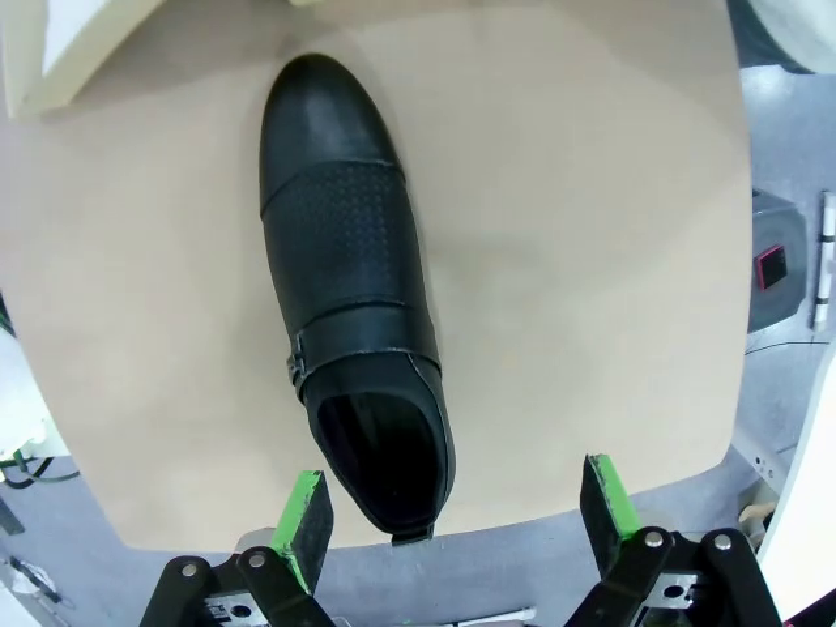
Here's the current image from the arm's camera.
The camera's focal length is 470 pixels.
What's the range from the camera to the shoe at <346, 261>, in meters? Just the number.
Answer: 0.221
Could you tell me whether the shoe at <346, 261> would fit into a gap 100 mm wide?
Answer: Yep
